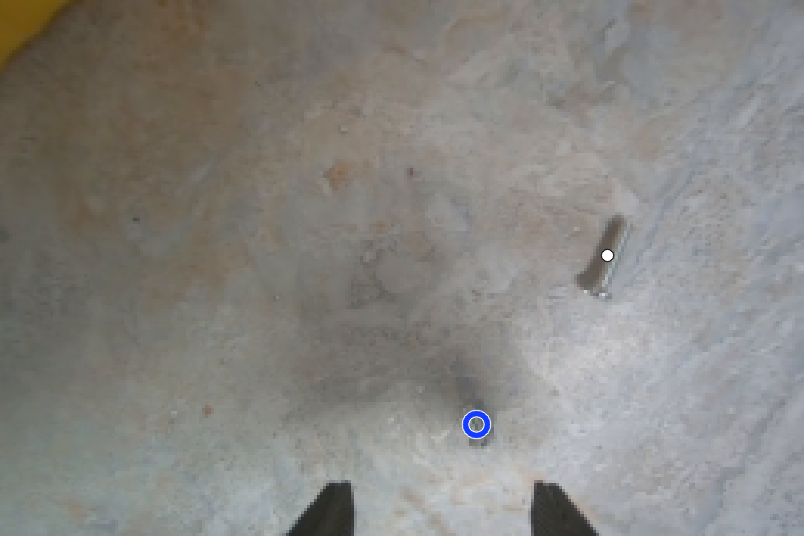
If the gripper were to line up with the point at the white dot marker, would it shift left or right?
right
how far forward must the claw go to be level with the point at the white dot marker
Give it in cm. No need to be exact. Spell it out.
three centimetres
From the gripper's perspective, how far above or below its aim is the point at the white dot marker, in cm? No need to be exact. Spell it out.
up five centimetres
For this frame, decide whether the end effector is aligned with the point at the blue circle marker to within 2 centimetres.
yes
